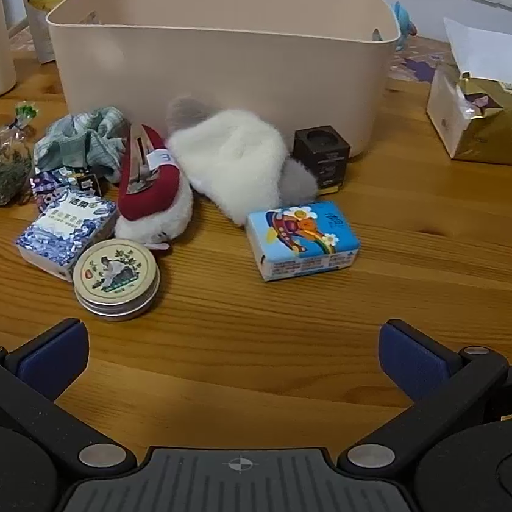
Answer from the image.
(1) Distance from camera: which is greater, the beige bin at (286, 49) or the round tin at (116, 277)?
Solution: The beige bin.
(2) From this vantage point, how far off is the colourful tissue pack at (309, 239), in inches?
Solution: About 11.6in.
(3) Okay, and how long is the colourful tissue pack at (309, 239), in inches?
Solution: About 2.7in.
